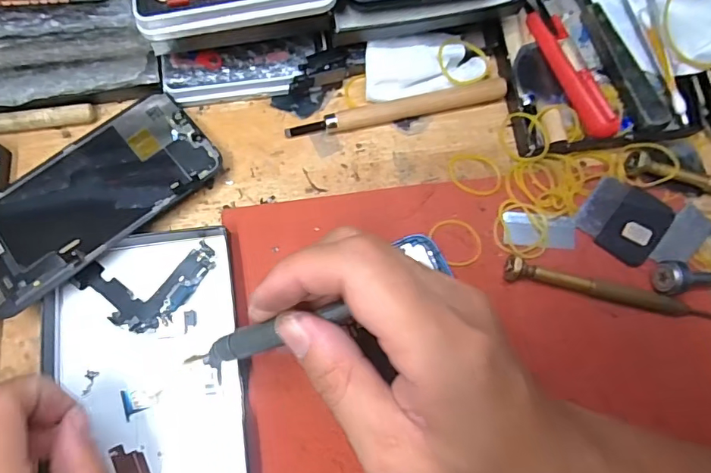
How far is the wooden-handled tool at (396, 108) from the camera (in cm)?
28.7
